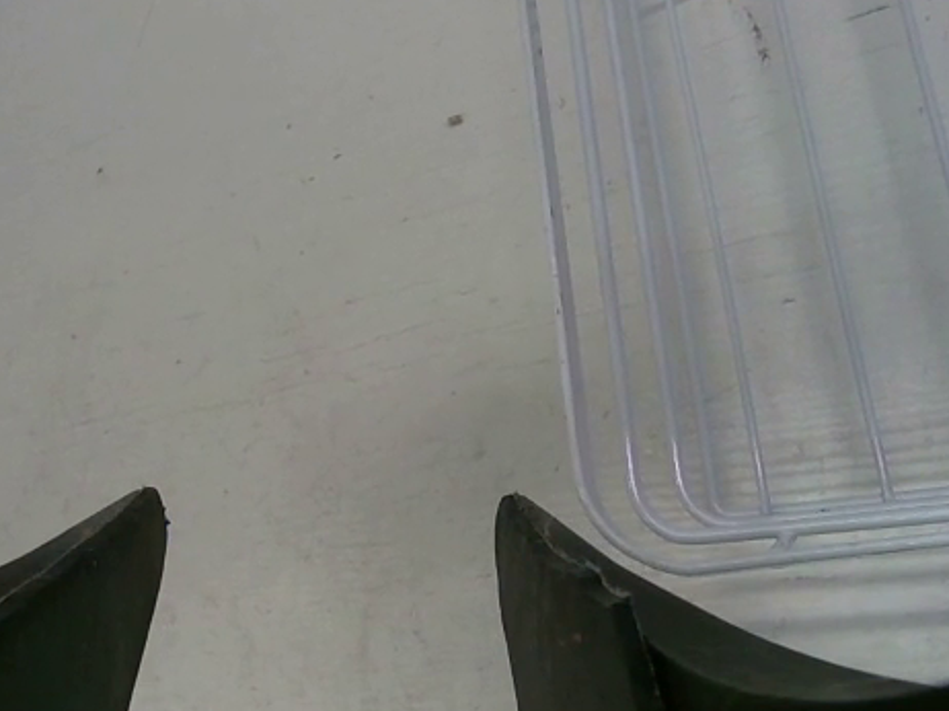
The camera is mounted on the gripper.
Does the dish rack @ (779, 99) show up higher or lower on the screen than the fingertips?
higher
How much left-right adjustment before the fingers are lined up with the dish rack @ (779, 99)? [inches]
right 5.7 in
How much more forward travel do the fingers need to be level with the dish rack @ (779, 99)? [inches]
6.7 in
